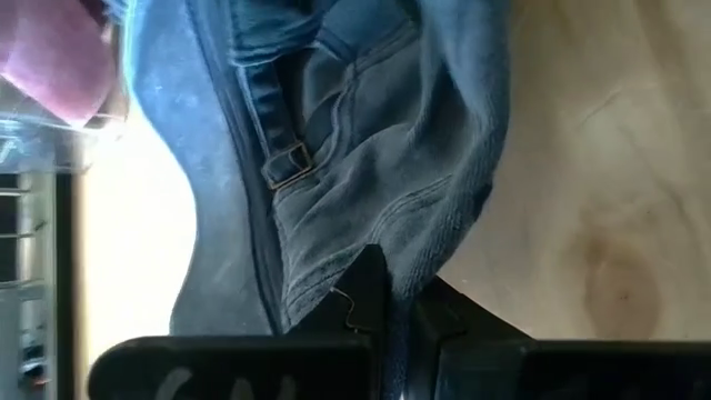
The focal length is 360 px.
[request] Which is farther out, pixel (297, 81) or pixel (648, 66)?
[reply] pixel (297, 81)
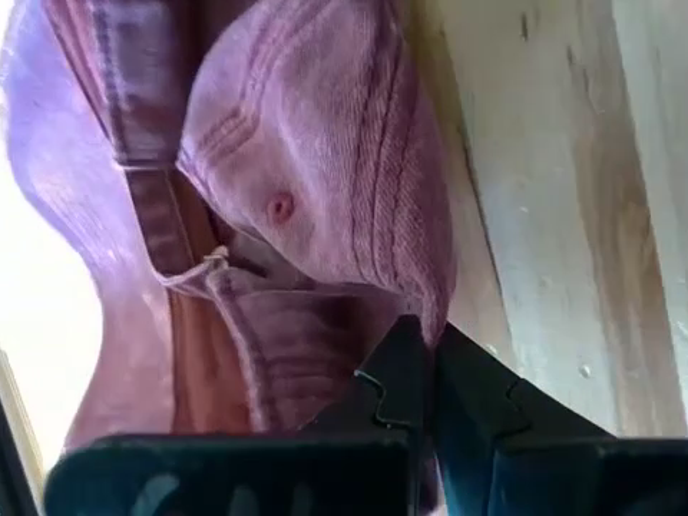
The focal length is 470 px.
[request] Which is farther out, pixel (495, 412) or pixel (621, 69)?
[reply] pixel (621, 69)
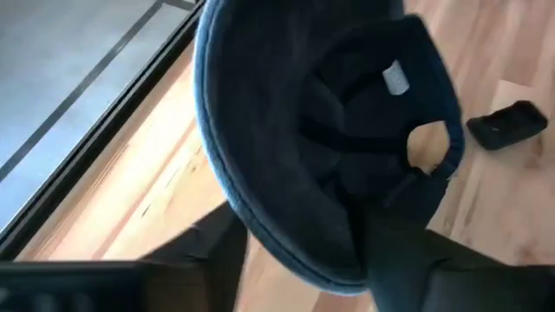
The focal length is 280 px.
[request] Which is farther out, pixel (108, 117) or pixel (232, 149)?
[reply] pixel (108, 117)
